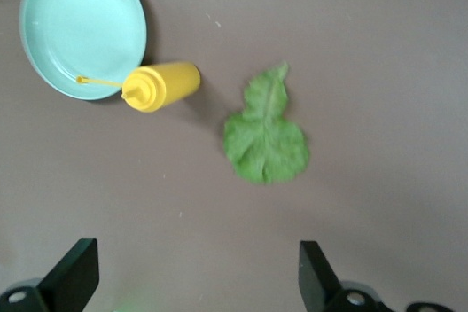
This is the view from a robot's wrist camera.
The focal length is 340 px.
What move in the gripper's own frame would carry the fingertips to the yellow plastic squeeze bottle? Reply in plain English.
5.7 centimeters left, 7.6 centimeters up and 18.9 centimeters forward to reach the yellow plastic squeeze bottle.
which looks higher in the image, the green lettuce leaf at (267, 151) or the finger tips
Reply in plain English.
In the image, the green lettuce leaf at (267, 151) appears higher than the finger tips.
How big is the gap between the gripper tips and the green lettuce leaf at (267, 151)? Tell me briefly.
My estimate: 32.3 centimeters.
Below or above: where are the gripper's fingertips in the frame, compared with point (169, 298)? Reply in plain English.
The gripper's fingertips appear above point (169, 298) in the frame.
